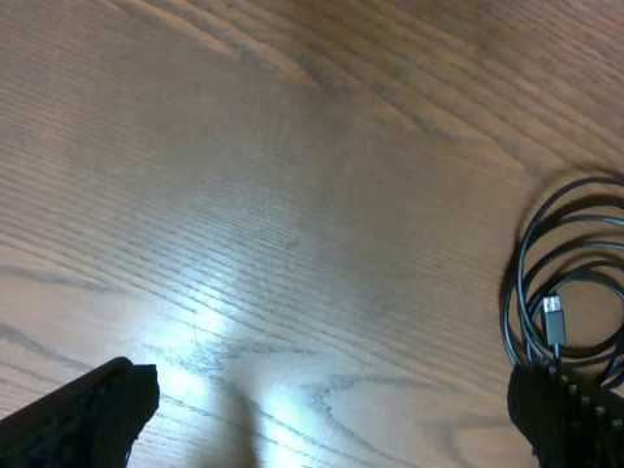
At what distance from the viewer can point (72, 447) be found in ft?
0.262

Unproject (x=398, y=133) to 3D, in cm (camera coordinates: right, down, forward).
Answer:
(6.2, -7.2, 29.9)

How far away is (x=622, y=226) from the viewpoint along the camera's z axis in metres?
0.319

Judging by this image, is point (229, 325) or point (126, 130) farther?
point (229, 325)

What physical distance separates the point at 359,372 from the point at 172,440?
0.515 feet

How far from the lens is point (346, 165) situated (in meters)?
0.302

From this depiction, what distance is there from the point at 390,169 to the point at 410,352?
0.145m

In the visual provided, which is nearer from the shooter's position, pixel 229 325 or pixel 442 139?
pixel 442 139

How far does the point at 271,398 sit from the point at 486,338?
0.586ft

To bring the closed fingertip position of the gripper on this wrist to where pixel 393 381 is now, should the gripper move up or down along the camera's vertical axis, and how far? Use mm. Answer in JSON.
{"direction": "down", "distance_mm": 85}

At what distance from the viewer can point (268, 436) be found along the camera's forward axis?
34.1cm

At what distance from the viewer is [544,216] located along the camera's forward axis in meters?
0.314

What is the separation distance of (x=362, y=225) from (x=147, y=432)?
232mm

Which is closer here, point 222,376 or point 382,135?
point 382,135

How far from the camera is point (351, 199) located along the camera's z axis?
0.307 metres

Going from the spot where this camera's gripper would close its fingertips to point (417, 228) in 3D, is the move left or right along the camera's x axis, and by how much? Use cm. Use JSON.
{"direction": "right", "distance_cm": 7.5}

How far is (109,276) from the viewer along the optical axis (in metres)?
0.311

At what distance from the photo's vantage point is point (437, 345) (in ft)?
1.087

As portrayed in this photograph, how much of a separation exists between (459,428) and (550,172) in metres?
0.221

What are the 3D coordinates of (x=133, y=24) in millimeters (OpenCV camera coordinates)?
(-116, -137, 281)

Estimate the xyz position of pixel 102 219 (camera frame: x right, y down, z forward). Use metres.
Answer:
(-0.147, -0.010, 0.304)

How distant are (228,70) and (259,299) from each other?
163 mm

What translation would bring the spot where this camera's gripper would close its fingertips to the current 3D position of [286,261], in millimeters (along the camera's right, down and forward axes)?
(-23, -13, 219)

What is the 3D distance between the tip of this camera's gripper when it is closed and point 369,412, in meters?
0.273

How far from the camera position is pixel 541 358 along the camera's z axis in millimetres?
330
